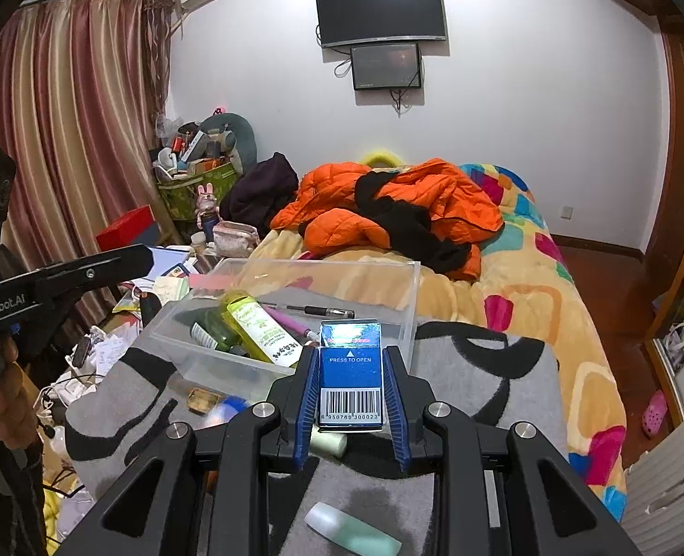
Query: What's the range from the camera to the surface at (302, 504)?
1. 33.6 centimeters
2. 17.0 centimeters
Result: 2
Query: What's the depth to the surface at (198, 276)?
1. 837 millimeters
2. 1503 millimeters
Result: 1
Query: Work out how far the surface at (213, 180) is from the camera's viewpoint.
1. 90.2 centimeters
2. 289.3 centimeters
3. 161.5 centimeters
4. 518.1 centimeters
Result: 3
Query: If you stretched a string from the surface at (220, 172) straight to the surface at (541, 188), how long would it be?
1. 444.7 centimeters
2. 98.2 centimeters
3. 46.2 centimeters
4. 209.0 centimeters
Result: 4
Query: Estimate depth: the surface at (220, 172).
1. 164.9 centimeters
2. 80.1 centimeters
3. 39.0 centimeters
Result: 1
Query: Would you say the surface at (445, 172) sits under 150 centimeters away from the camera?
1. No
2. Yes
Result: 2
